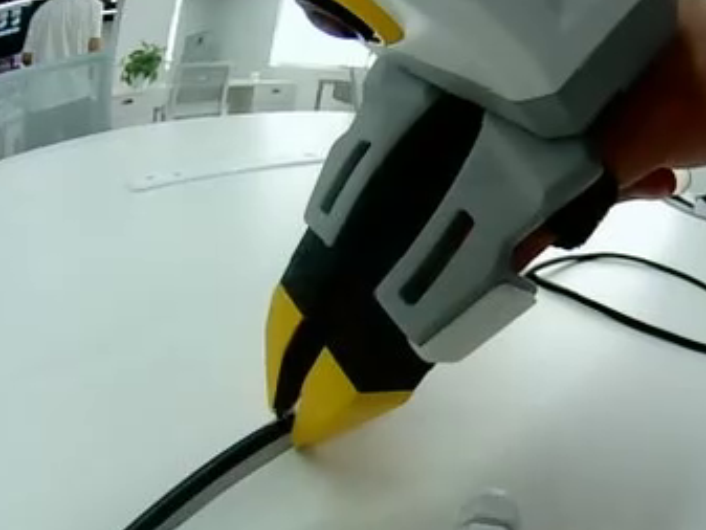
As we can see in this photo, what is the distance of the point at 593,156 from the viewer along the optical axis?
0.087m

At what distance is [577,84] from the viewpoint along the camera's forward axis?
0.236 ft

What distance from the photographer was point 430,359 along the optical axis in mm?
117

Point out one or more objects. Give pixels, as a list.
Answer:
- white desk [59,338]

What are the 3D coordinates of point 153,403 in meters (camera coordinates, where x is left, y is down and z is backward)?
(0.091, 0.053, -0.176)

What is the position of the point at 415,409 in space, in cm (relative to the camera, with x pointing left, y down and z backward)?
(-2.6, 6.2, -18.3)

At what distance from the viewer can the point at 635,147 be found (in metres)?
0.089

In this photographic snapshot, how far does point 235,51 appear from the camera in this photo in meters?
5.305

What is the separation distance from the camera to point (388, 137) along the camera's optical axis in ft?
0.421

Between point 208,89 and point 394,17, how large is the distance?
12.362 feet

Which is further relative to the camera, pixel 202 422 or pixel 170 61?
pixel 170 61

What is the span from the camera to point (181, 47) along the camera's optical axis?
5.867 metres

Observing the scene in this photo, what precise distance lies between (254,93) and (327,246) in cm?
381.0

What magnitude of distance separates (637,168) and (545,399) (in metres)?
0.139

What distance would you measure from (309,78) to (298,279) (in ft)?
14.964

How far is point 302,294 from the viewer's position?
14.7 cm

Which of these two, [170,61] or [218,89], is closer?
[218,89]

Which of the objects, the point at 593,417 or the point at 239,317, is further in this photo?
the point at 239,317
